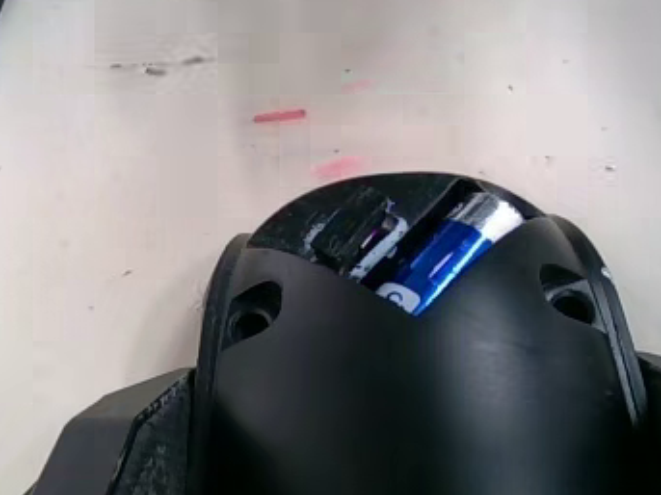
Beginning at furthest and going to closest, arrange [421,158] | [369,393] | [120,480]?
[421,158] → [369,393] → [120,480]

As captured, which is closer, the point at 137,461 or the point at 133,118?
the point at 137,461

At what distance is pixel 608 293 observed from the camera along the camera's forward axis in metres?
0.10

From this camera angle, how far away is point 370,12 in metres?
0.17

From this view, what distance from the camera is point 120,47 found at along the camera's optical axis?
0.17 metres

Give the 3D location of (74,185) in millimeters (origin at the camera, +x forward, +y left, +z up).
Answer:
(146, 48, 11)

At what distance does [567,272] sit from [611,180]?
0.04 m

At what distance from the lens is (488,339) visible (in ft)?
0.30

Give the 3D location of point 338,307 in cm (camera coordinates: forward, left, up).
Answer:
(9.6, -0.1, -0.8)

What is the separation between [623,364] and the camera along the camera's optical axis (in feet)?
0.30

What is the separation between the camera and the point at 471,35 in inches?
6.41

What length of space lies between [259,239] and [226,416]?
0.099 feet

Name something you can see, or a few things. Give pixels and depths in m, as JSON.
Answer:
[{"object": "blue battery", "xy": [440, 259], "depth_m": 0.100}]

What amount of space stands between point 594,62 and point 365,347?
9.5 centimetres

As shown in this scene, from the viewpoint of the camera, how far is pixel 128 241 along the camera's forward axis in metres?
0.14

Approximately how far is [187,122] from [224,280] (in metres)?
0.06

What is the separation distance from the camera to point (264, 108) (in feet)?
0.51

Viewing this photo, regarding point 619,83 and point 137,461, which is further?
point 619,83
